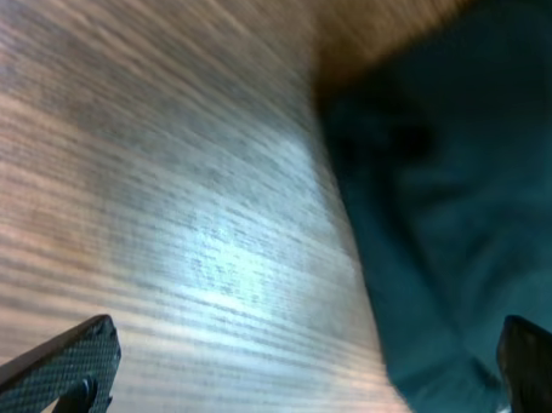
- Is the black cloth at column 511, row 139 found on the right side of the jaws from the camera's view?
- yes
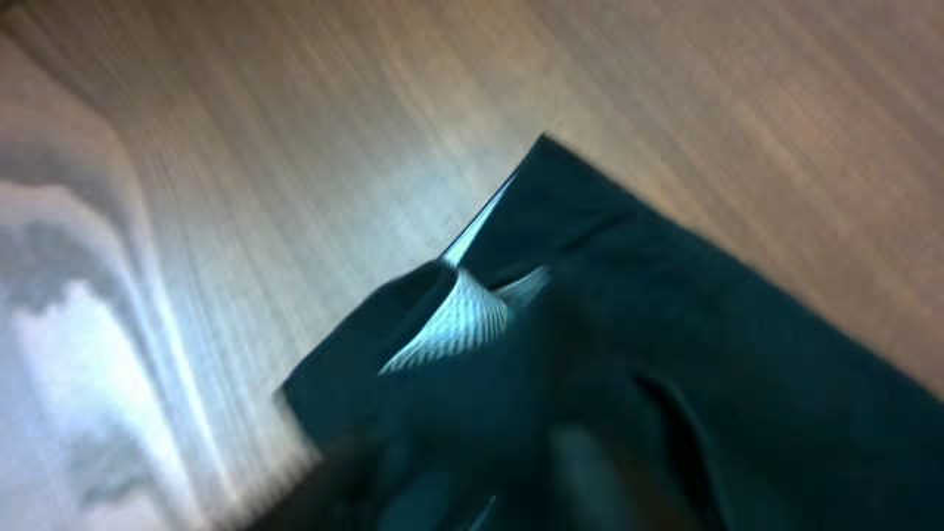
- Is the black cloth at column 755, row 427 found on the right side of the jaws from the camera's view?
- yes
